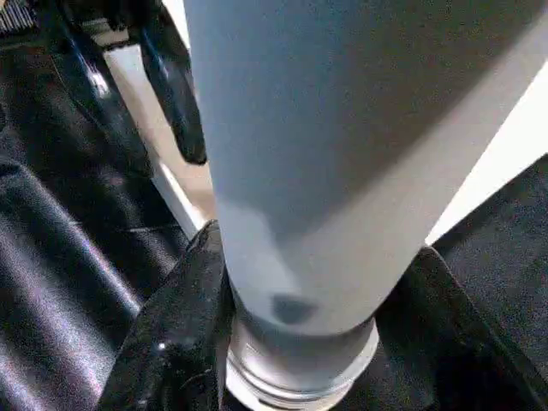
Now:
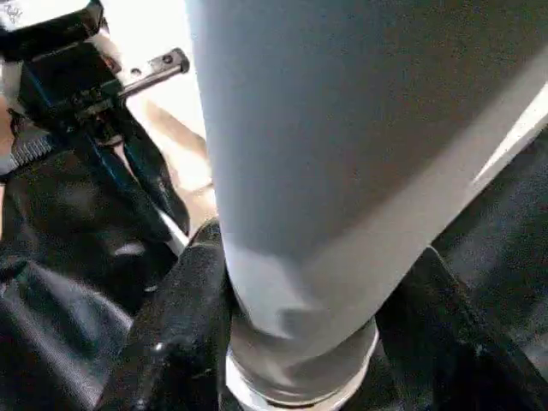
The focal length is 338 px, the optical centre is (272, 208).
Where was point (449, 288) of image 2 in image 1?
on the gripper
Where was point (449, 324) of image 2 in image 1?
on the gripper
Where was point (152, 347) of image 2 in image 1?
on the gripper
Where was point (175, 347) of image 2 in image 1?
on the gripper
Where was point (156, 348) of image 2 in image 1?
on the gripper
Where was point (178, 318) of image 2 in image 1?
on the gripper
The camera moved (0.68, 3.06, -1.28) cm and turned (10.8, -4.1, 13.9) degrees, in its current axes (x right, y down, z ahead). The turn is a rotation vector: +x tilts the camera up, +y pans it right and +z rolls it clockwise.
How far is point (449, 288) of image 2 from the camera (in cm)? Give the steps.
In image 1: it moves with the camera, so can't triangulate
Depth: about 7.0 cm
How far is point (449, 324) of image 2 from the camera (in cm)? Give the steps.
In image 1: it moves with the camera, so can't triangulate
Depth: about 6.4 cm
